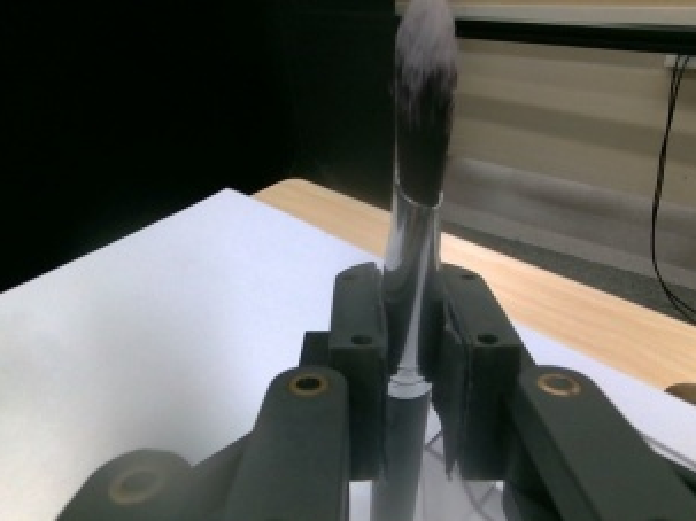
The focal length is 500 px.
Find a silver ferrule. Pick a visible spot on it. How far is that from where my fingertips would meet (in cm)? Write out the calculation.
Where the fingertips would meet: at (401, 303), depth ≈ 11.2 cm
Silver ferrule: at (412, 267), depth ≈ 8.4 cm
Forward = object depth - fingertip depth = 8.4 - 11.2 = -2.8 cm
Right of the fingertips ≈ 0.0 cm
Down from the fingertips ≈ -0.8 cm
Total distance = √(forward² + right² + down²) = √((-2.8)² + 0.0² + (-0.8)²) = 2.9 cm
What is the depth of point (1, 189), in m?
0.793
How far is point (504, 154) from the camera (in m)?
1.572
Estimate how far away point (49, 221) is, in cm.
85.8
